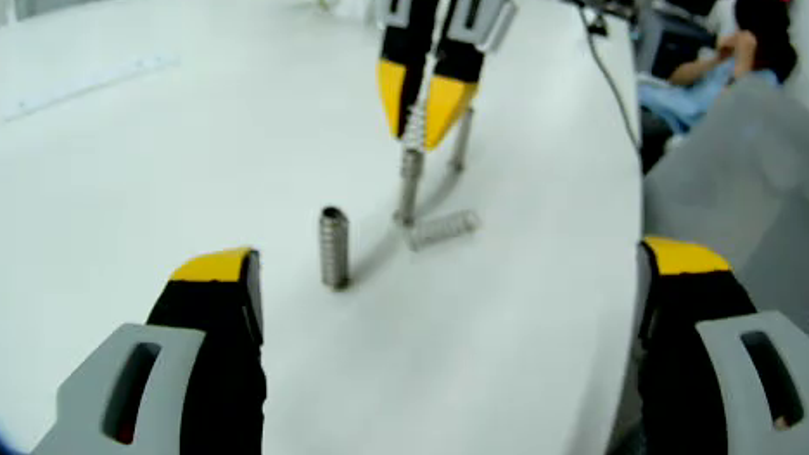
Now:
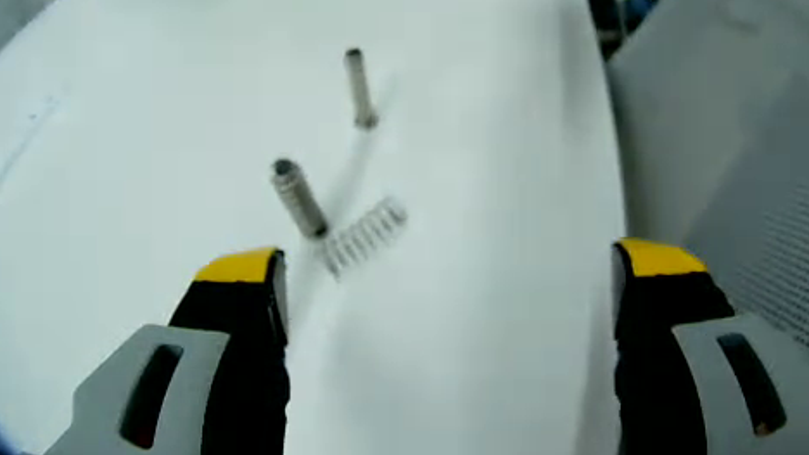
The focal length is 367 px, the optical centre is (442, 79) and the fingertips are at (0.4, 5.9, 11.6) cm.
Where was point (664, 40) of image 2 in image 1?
[689, 157]
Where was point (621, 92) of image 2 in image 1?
[650, 200]
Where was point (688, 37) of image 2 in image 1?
[708, 154]
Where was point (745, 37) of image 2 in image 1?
[756, 157]
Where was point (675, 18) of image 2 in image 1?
[701, 141]
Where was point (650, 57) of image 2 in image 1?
[677, 171]
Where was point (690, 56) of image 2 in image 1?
[706, 168]
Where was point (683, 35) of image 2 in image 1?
[705, 154]
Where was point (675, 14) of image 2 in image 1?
[701, 139]
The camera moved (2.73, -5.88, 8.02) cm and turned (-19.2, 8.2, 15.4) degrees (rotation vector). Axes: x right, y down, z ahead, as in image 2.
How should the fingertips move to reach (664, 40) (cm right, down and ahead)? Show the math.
In image 1: (689, 157)
Lens distortion: too large to triangulate
Depth ≈ 24.5 cm
Right of the camera ≈ 17.2 cm
Down from the camera ≈ -3.0 cm
From the fingertips = (right, down, depth) - fingertips = (17.2, -3.0, 24.5) - (0.4, 5.9, 11.6) = (16.8, -8.9, 12.9) cm
Is that point where the fingertips would close? no
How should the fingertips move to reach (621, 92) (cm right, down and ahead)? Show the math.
In image 1: (650, 200)
Lens distortion: too large to triangulate
Depth ≈ 28.1 cm
Right of the camera ≈ 15.0 cm
Down from the camera ≈ 1.1 cm
From the fingertips = (right, down, depth) - fingertips = (15.0, 1.1, 28.1) - (0.4, 5.9, 11.6) = (14.6, -4.8, 16.5) cm
Is that point where the fingertips would close? no
